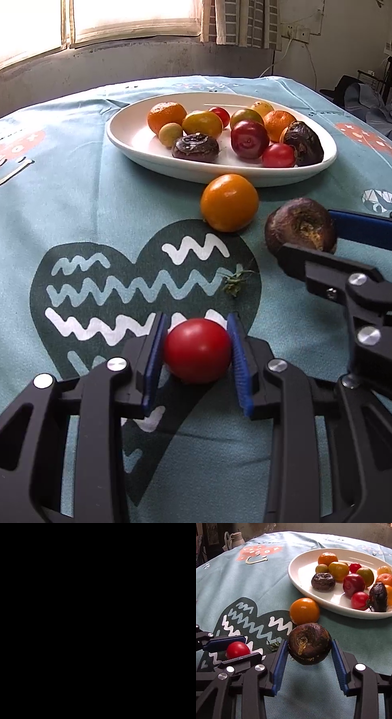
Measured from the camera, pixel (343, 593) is 0.214 meters away.
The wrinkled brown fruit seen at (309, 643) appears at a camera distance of 0.115 meters.
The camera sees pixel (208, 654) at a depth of 0.156 meters.
